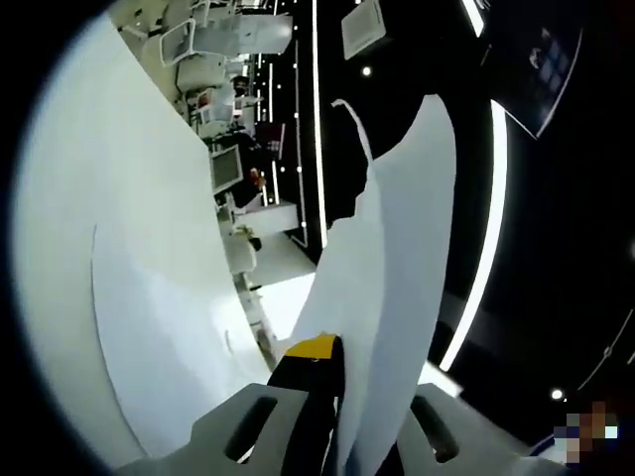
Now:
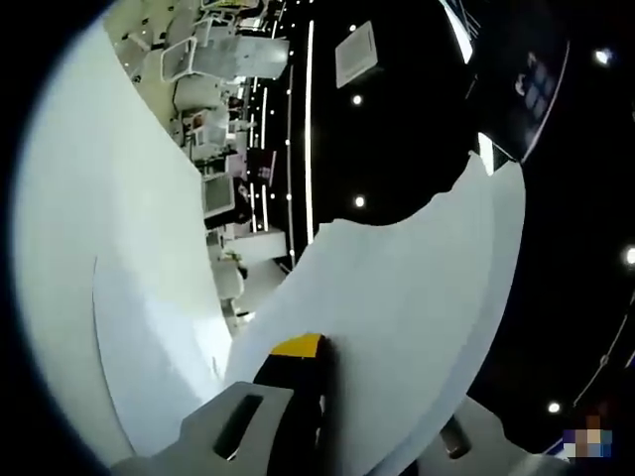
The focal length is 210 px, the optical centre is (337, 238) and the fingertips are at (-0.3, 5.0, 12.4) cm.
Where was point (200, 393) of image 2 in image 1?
[214, 373]
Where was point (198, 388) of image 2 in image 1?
[212, 369]
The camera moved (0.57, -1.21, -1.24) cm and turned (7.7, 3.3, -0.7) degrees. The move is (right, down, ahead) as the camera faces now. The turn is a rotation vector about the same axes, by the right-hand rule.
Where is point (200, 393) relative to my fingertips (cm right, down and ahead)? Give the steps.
Match in image 1: (214, 373)
Lens distortion: too large to triangulate
Depth ~ 17.1 cm
Right of the camera ~ -17.8 cm
Down from the camera ~ 20.1 cm
From the fingertips = (right, down, depth) - fingertips = (-17.8, 20.1, 17.1) - (-0.3, 5.0, 12.4) = (-17.5, 15.1, 4.7) cm
Would closing now pinch that exact spot? no
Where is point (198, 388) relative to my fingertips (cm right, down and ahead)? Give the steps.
Match in image 1: (212, 369)
Lens distortion: too large to triangulate
Depth ~ 17.3 cm
Right of the camera ~ -18.0 cm
Down from the camera ~ 19.4 cm
From the fingertips = (right, down, depth) - fingertips = (-18.0, 19.4, 17.3) - (-0.3, 5.0, 12.4) = (-17.7, 14.4, 4.9) cm
Would closing now pinch that exact spot? no
